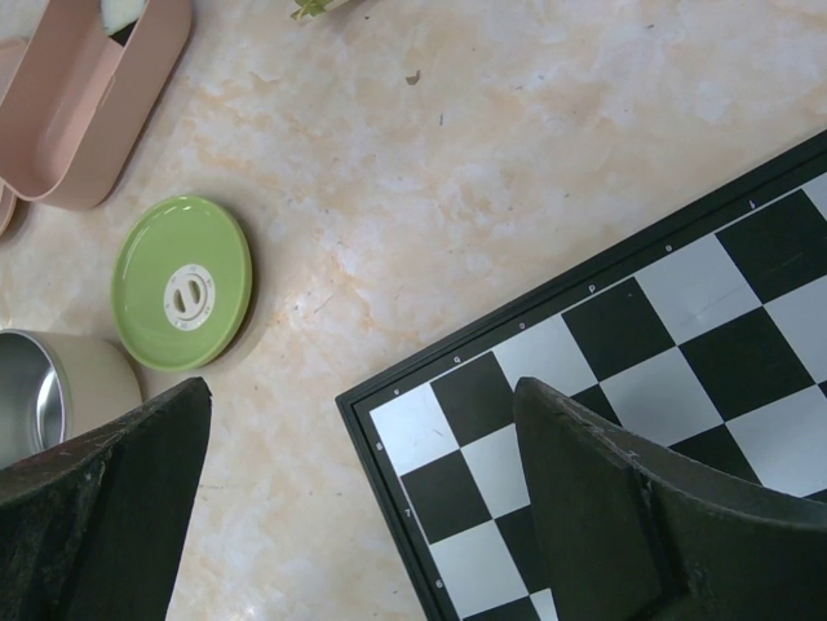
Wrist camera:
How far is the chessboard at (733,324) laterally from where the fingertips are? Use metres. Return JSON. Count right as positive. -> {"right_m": 0.152}
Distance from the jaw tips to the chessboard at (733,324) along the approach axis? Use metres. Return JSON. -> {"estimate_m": 0.064}
